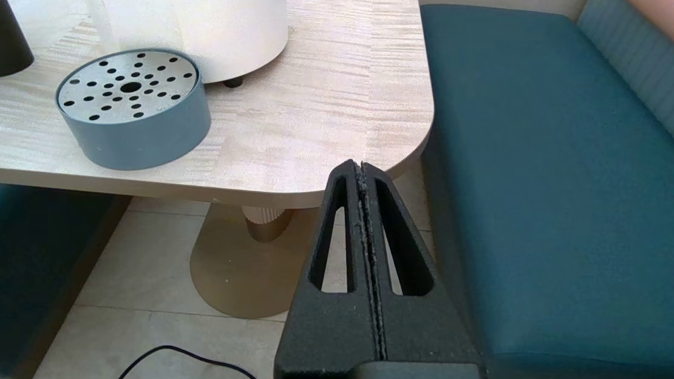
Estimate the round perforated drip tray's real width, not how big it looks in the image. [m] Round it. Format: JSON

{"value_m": 0.11}

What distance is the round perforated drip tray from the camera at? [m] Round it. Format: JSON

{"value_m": 0.32}

